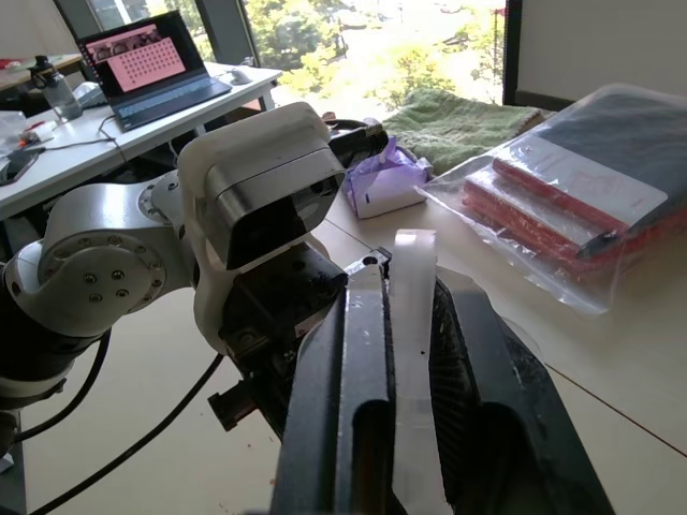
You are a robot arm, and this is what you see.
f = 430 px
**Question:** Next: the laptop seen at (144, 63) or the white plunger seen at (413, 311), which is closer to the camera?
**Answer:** The white plunger

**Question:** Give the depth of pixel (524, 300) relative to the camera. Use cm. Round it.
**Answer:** 37 centimeters

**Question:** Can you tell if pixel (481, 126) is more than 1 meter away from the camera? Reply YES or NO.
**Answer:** NO

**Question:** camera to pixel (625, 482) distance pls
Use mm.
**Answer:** 257 millimeters

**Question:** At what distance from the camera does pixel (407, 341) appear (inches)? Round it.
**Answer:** 3 inches

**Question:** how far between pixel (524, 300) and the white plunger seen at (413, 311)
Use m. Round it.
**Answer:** 0.33 meters

